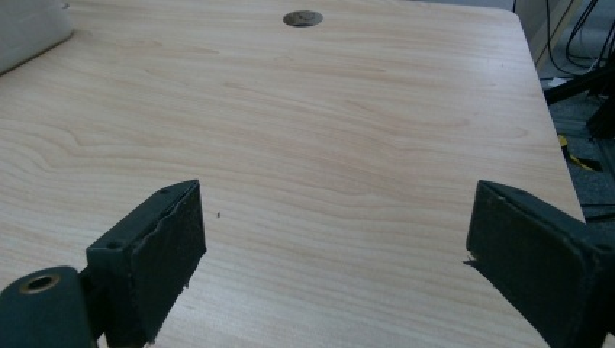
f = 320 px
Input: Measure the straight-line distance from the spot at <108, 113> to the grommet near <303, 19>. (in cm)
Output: 24.3
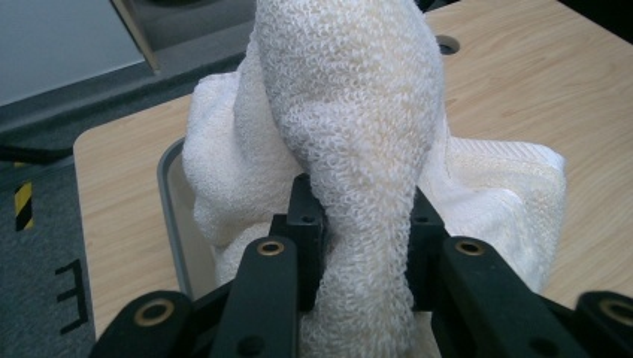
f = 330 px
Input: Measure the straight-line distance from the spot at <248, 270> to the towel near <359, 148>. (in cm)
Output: 3.9
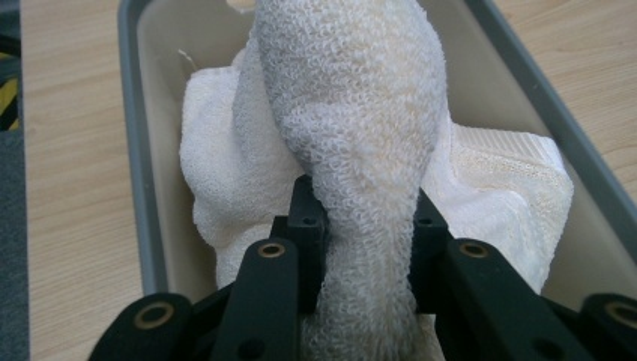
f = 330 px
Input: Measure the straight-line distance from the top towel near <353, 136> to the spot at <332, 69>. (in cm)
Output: 1.7
